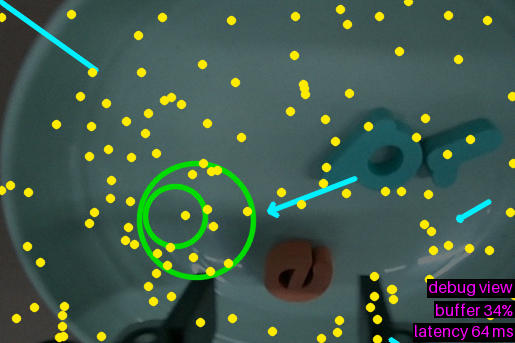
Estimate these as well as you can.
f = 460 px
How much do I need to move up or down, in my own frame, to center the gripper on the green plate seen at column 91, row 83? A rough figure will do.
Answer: Up by 77 mm
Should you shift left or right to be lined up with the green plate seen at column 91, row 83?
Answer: Left
